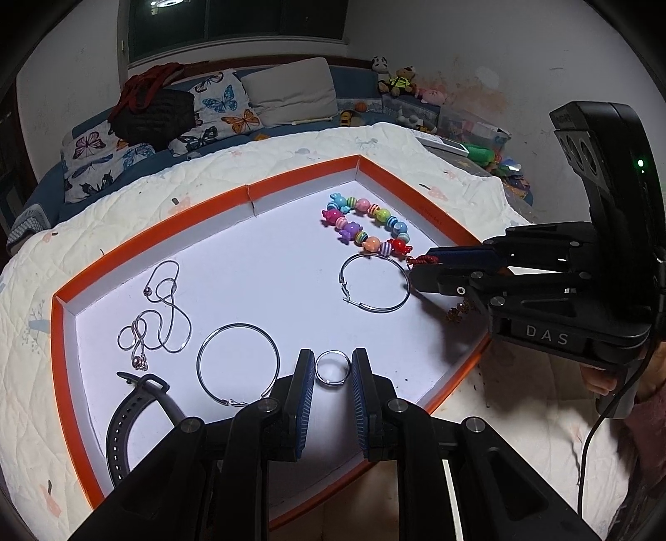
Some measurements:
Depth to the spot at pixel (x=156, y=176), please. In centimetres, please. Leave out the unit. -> 27.4
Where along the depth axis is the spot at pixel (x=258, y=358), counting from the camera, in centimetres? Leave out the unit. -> 15.5
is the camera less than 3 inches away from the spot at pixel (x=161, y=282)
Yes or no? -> no
